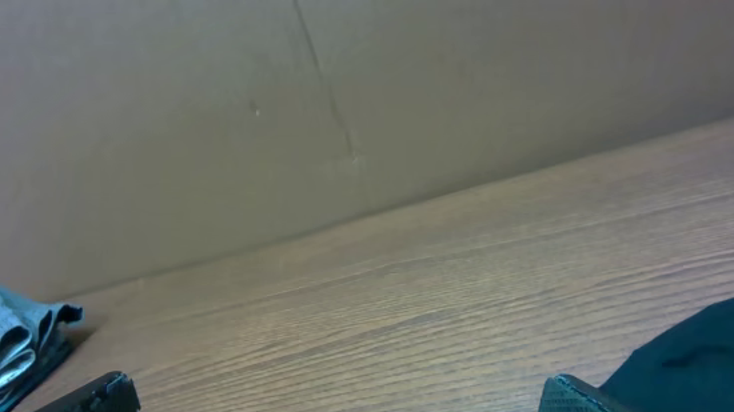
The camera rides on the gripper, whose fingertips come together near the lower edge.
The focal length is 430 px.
Relative to my fingers, the black fabric at (690, 380) is on my right.
Only counting the approach direction, the black fabric at (690, 380) is forward of the fingertip plane by 12.2 centimeters.
